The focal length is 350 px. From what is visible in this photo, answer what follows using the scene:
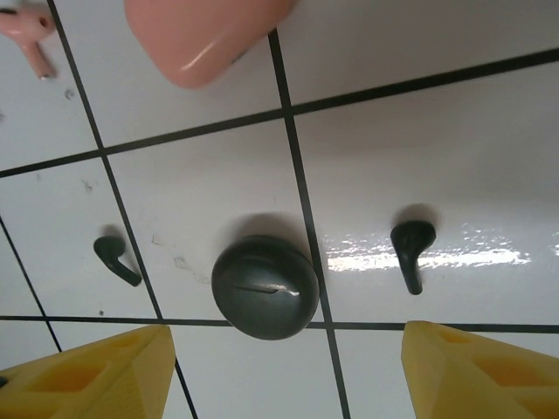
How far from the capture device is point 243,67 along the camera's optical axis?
136 millimetres

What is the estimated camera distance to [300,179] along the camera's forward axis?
0.145 metres

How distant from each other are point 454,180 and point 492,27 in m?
0.050

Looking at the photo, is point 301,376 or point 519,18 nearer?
point 519,18

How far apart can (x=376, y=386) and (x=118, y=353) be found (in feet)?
0.448

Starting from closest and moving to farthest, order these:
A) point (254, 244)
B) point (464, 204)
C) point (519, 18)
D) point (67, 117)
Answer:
point (519, 18), point (464, 204), point (254, 244), point (67, 117)

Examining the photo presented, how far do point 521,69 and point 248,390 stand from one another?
19.6 cm

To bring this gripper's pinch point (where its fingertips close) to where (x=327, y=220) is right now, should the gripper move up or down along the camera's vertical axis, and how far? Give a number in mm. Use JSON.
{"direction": "up", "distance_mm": 31}

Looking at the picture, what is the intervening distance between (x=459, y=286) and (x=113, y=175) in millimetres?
169

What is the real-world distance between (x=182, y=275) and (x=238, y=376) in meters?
0.067

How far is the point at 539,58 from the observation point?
107mm

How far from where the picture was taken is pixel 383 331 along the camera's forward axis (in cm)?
15.6

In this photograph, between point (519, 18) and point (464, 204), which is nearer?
point (519, 18)

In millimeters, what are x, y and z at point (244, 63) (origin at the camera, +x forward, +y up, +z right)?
(136, 59, -14)

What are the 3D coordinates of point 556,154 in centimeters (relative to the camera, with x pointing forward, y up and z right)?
(11.3, 1.9, 9.2)

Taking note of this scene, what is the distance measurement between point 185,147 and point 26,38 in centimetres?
8.7

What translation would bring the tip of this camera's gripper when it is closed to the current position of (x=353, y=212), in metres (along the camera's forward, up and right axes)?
(0.049, 0.035, 0.028)

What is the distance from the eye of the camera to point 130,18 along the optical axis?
0.125m

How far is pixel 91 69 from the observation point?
15.9 cm

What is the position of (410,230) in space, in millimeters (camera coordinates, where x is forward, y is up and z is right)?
(130, -7, 50)

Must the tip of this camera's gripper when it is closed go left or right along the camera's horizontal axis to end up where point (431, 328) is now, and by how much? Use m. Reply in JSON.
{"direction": "right", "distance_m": 0.034}

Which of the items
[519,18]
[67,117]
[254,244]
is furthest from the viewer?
[67,117]

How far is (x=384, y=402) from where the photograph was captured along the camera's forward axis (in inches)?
6.65

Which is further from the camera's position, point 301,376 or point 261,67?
point 301,376

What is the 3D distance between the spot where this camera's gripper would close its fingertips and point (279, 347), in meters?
0.093

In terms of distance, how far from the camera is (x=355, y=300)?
0.155 metres

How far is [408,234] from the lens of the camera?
0.130 meters
